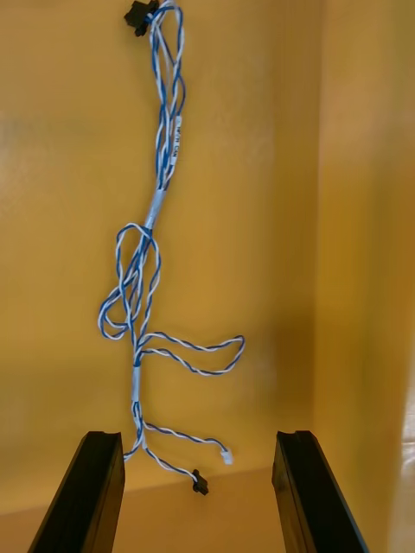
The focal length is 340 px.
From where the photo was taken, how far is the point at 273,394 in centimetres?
19.6

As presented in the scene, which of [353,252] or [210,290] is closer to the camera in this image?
[353,252]

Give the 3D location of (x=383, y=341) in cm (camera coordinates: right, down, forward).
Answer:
(7.4, 2.6, 13.6)

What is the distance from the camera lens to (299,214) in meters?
0.169

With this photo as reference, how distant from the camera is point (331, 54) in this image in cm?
15.0

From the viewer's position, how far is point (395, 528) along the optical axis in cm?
14.3

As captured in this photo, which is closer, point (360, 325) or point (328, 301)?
point (360, 325)

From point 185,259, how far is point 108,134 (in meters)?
0.065

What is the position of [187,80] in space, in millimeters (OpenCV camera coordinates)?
(-6, -84, 146)

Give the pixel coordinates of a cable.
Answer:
(155, 208)

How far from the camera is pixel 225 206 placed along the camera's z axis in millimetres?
163

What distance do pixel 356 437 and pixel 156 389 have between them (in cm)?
10.1

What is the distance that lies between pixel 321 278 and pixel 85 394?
0.450 ft

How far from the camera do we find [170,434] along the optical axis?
7.60 inches

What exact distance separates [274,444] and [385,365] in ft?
0.332

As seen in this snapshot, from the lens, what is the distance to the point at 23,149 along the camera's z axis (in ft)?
0.470

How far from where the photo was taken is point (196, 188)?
158 millimetres

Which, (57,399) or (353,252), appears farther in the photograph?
(57,399)
